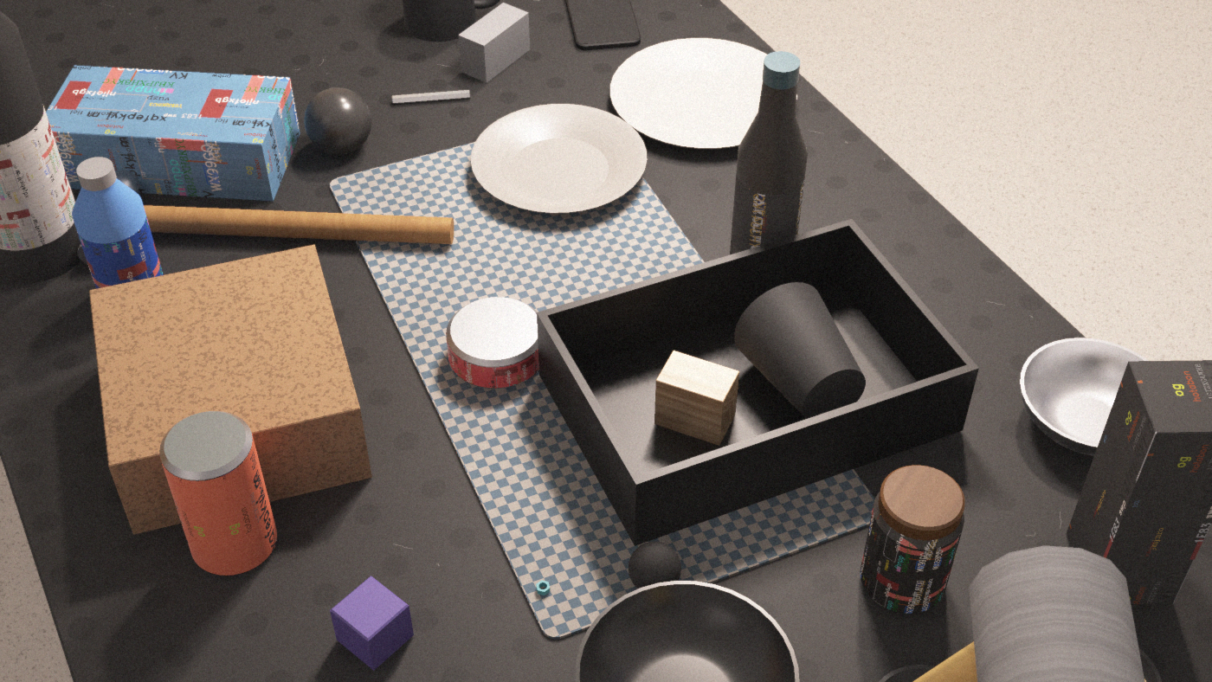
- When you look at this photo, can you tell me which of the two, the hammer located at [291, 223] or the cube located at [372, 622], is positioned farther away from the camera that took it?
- The hammer
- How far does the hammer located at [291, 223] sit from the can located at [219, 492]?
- 0.39 m
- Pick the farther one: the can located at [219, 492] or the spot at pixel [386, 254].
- The spot at pixel [386, 254]
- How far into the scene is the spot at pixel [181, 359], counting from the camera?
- 1.17 m
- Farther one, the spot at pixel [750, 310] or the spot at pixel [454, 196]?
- The spot at pixel [454, 196]
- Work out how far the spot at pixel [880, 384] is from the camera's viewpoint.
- 1.26 m
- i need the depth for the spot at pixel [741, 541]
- 1.15 m
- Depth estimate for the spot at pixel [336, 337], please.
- 1.19 m
